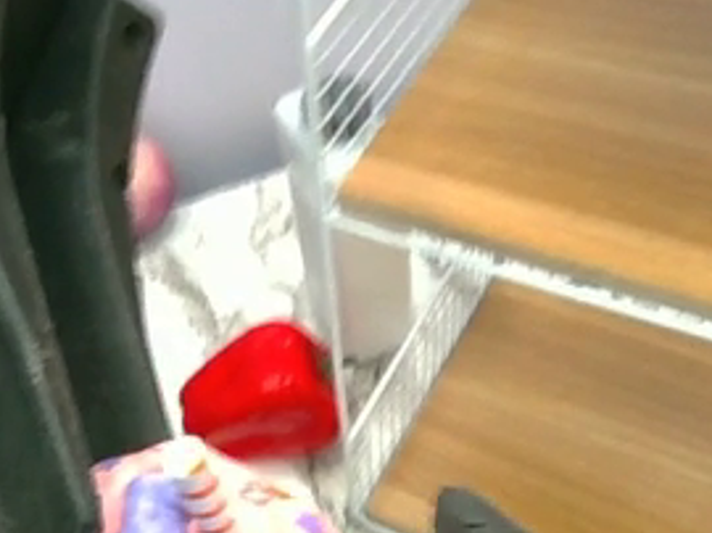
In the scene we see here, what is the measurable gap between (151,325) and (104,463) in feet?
1.612

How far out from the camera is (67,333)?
214mm

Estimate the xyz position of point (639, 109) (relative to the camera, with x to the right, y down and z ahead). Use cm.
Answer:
(10.4, -5.7, 40.4)

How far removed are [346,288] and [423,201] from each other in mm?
204

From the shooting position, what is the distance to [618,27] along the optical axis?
17.23 inches

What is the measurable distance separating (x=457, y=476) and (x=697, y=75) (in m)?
0.257

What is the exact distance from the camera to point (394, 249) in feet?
1.889

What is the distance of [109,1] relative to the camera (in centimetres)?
22.5

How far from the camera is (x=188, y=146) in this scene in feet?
2.458

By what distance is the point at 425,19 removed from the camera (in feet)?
1.385

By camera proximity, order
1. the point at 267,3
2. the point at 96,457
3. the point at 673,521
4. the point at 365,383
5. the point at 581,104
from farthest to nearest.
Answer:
the point at 267,3
the point at 365,383
the point at 673,521
the point at 581,104
the point at 96,457

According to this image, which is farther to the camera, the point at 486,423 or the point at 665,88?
the point at 486,423

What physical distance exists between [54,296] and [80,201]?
0.83 inches

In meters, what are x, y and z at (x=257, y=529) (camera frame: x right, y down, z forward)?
(-0.017, 0.045, 0.173)

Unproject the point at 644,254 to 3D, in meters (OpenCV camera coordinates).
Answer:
(0.095, -0.003, 0.358)

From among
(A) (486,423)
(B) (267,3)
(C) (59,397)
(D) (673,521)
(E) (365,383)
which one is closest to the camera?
(C) (59,397)

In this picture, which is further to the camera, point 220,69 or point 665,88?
point 220,69

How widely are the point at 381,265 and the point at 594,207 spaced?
216 mm

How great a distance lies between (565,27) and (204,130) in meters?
0.361

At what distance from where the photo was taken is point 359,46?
37.2 centimetres

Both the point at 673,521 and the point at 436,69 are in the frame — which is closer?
the point at 436,69

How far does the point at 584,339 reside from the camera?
62.9 cm

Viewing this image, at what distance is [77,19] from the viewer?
8.89 inches
